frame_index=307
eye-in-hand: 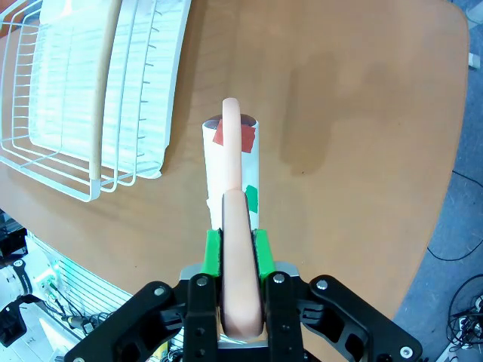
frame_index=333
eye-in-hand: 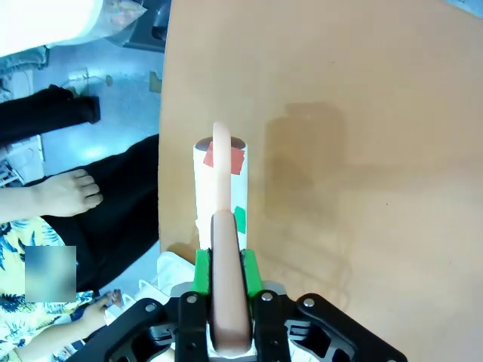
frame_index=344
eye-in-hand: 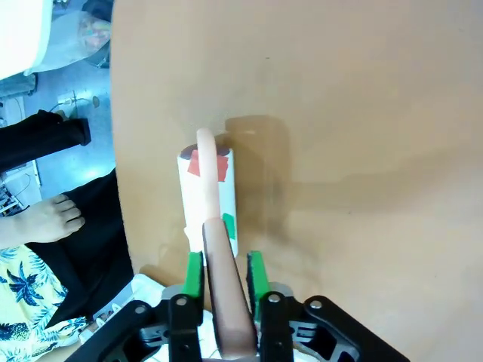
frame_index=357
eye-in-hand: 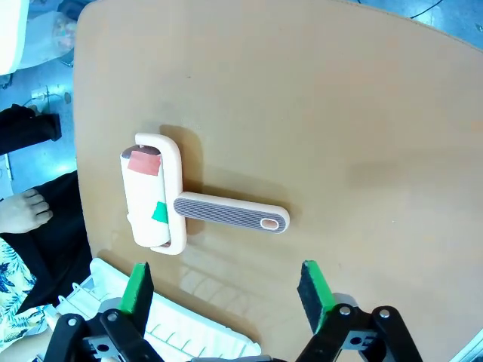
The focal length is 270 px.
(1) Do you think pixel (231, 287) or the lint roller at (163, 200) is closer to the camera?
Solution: The lint roller at (163, 200).
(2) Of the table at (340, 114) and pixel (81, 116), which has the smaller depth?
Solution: The table at (340, 114).
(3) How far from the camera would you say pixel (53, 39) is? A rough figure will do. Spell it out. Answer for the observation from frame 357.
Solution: Seventy centimetres.
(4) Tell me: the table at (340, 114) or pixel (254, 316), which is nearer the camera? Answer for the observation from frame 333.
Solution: Pixel (254, 316).
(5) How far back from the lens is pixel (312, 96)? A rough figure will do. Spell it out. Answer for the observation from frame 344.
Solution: Nineteen centimetres.
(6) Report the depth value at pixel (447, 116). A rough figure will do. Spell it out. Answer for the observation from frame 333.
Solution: Seventeen centimetres.
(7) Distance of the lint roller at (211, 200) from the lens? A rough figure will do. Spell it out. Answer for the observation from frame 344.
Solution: Nineteen centimetres.
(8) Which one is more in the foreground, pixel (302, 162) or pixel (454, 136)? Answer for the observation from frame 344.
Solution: Pixel (454, 136).
